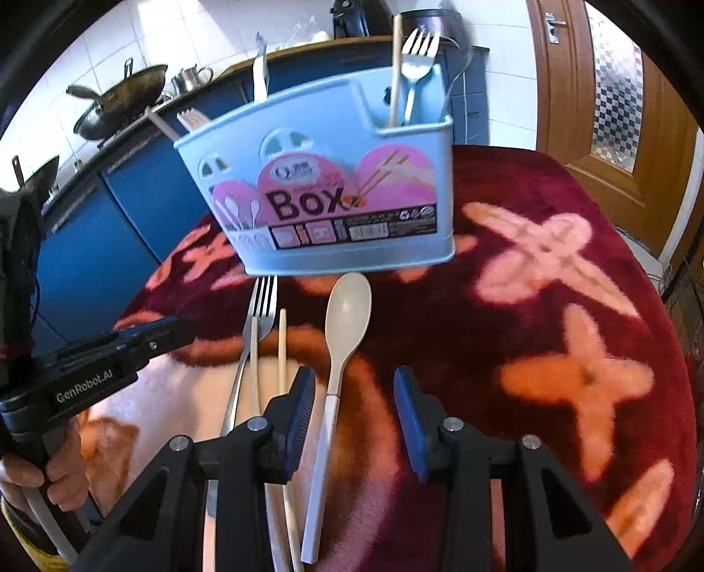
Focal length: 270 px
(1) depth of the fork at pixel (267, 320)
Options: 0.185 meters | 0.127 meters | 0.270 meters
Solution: 0.185 meters
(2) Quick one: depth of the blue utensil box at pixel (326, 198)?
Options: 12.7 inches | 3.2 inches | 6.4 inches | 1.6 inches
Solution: 6.4 inches
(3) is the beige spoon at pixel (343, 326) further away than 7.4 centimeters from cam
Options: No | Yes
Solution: Yes
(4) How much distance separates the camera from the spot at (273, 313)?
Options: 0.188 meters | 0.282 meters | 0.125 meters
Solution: 0.188 meters
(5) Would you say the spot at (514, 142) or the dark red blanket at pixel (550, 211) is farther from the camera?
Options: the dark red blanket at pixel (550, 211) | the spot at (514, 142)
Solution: the spot at (514, 142)
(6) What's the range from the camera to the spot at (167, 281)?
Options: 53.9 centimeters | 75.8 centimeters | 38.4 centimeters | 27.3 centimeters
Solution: 27.3 centimeters
